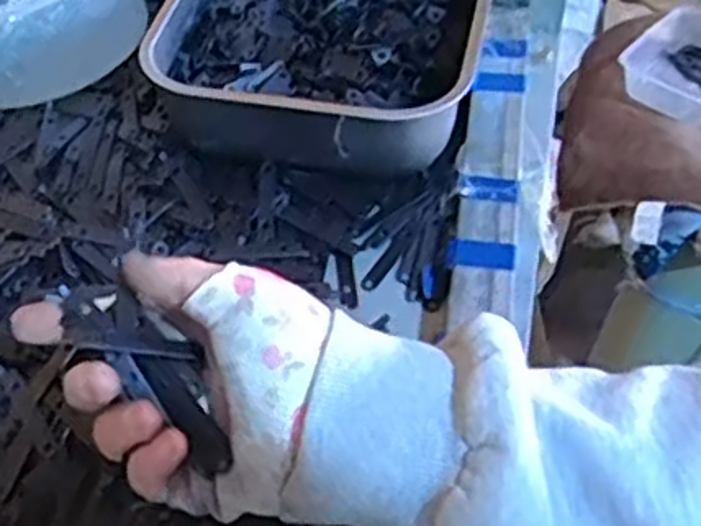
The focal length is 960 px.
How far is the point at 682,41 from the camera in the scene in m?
1.062

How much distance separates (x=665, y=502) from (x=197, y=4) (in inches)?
15.30

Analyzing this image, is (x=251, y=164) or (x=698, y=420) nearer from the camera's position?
(x=698, y=420)

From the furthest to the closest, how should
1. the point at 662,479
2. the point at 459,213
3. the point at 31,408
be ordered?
the point at 459,213
the point at 31,408
the point at 662,479

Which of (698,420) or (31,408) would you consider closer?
(698,420)

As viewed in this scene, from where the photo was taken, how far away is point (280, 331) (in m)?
0.342

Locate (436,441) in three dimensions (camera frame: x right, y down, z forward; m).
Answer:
(0.028, 0.061, 0.335)

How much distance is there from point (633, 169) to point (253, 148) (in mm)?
520

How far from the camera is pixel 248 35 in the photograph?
0.553 meters

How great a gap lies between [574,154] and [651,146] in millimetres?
80

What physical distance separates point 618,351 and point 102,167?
716mm

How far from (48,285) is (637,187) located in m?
0.636

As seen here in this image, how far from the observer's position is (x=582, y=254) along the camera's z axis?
1.116 m

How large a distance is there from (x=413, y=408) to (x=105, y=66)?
34.7cm

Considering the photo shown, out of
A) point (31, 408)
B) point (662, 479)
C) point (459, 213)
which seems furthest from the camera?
point (459, 213)

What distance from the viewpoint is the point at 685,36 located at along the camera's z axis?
106.6 centimetres

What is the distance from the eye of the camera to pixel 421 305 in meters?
0.480

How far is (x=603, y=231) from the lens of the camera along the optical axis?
3.544ft

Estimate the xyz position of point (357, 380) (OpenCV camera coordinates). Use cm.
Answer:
(0.2, 4.1, 33.9)

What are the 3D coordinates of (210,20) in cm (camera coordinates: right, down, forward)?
(-8.4, -14.5, 56.8)

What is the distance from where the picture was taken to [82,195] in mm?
504

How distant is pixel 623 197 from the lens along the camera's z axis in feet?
3.131

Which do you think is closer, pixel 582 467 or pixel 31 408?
pixel 582 467
